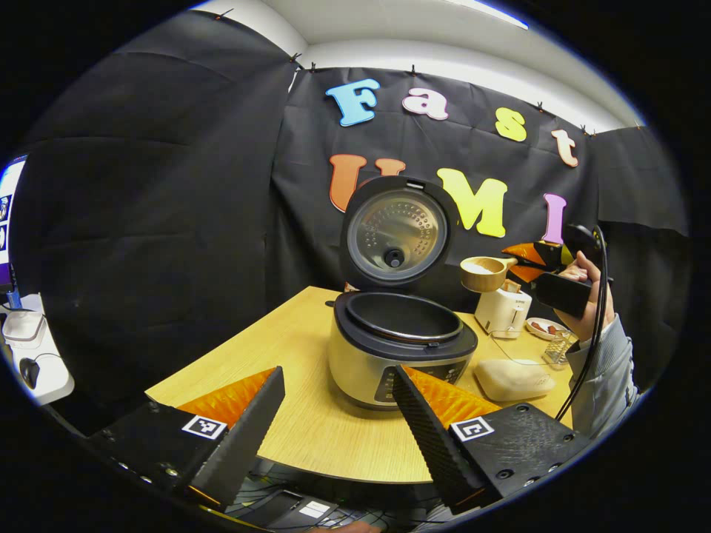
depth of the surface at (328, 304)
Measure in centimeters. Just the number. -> 73.6
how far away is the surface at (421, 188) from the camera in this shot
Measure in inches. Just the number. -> 14.8
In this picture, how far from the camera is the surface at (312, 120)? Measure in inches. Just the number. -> 34.2
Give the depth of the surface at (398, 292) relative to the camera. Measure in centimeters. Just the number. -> 44.6
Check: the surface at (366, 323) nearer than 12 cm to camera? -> nope
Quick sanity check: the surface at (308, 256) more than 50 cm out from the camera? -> yep
